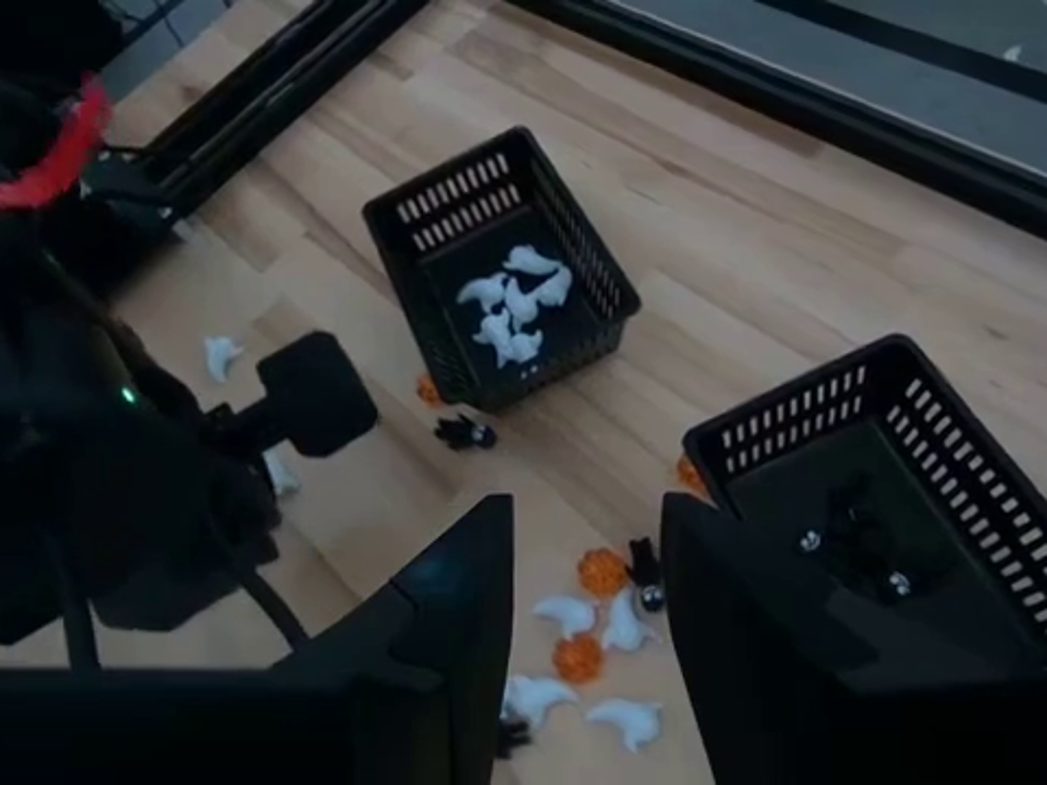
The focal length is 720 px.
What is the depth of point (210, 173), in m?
0.552
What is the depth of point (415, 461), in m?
0.411
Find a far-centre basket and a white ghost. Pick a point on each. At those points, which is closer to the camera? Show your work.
Far-centre basket: at (489, 203), depth ≈ 46.4 cm
White ghost: at (631, 716), depth ≈ 32.1 cm
Comparison: 32.1 < 46.4
Closer: white ghost
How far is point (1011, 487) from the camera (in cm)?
28.9
